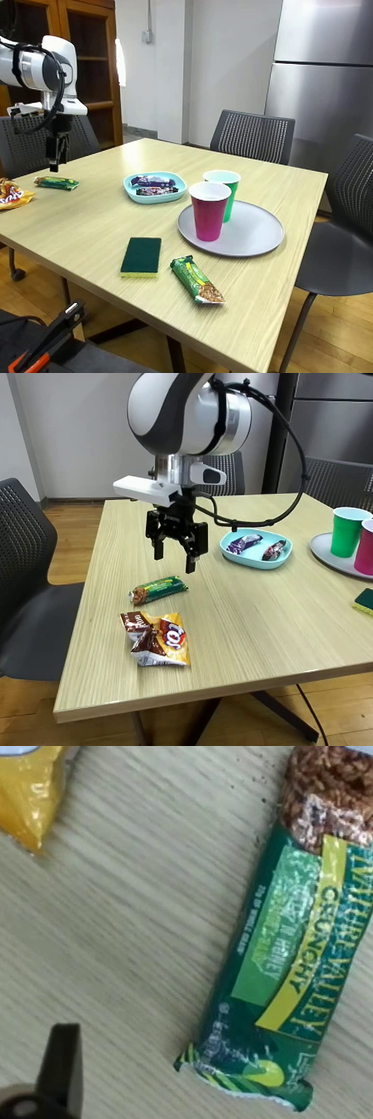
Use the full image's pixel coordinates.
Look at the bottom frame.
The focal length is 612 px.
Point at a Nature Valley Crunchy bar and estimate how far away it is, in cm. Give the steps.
Position in the image: (301, 925)
Edge pixels: (247, 893), (363, 936)
Apparent size = sqrt((363 - 247)^2 + (936 - 893)^2) = 124 px
True size: about 4.0 cm
Distance = focal length * true size / apparent size = 612 * 4.0 / 124 = 19.7 cm
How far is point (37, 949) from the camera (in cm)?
22.9
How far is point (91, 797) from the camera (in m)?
0.216
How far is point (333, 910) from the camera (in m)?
0.199
